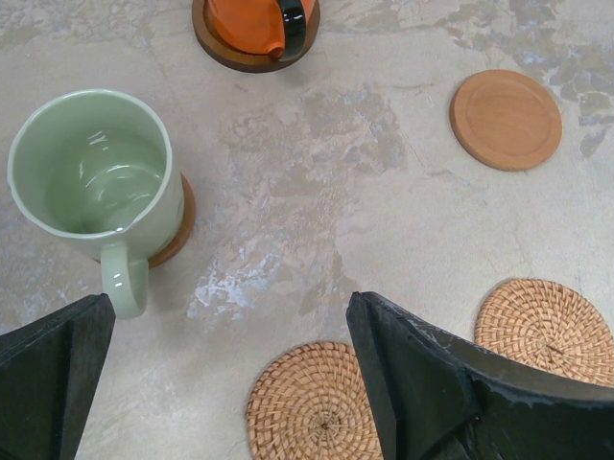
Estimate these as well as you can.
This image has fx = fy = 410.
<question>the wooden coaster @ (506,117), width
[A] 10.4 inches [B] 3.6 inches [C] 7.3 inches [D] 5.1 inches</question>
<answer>[B]</answer>
